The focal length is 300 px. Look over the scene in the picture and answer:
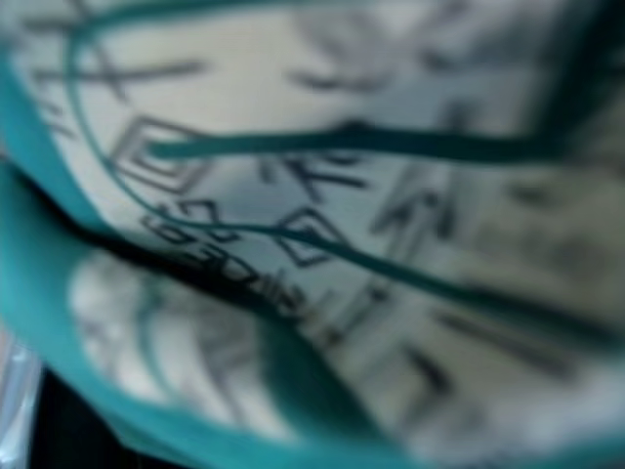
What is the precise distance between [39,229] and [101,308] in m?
0.023

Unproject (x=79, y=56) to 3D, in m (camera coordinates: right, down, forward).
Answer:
(-0.038, -0.031, 0.048)

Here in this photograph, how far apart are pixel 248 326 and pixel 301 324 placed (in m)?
0.011

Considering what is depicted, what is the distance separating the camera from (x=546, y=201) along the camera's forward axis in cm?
4.6

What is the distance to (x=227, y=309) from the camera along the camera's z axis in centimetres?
6.5

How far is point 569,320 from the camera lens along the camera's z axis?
1.90 inches

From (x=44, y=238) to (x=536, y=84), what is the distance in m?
0.093

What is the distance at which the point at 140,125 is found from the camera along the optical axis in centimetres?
5.7

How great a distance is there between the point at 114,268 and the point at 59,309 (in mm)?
12

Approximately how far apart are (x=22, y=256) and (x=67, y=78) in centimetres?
3.7

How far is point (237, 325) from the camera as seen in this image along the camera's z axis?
6.2 cm

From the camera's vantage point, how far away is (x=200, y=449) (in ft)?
0.205

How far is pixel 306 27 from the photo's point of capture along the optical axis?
42 millimetres

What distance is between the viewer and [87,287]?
0.062 m

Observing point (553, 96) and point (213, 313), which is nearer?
point (553, 96)

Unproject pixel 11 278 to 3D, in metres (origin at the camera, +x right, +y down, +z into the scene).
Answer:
(-0.061, 0.005, 0.060)

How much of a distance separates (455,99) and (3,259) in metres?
0.087

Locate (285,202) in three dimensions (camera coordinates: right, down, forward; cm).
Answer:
(-0.6, -0.9, 5.6)

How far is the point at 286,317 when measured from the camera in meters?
0.064
